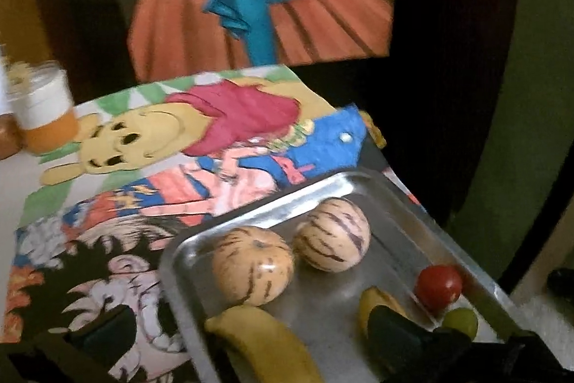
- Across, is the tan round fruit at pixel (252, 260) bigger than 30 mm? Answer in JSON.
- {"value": true}
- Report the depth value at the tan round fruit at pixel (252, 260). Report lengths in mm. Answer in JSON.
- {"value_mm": 224}
